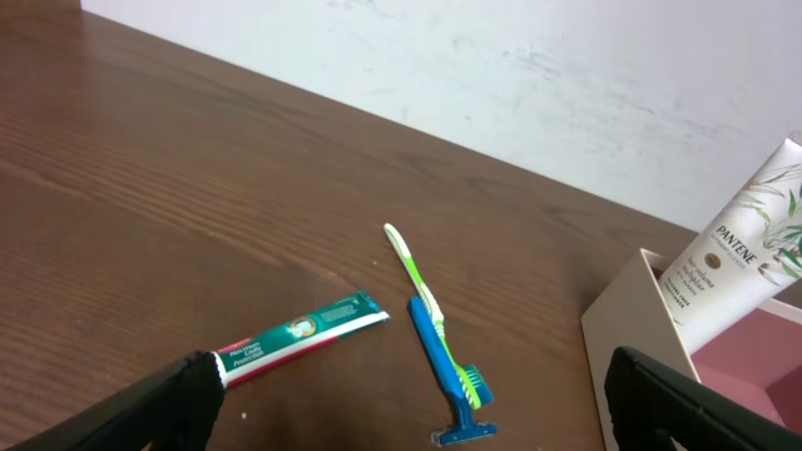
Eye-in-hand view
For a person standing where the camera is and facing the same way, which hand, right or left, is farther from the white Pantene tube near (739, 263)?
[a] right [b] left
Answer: [b] left
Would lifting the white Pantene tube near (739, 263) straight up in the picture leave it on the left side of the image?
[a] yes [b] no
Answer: [b] no
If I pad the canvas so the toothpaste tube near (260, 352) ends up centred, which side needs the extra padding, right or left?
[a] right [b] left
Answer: [b] left
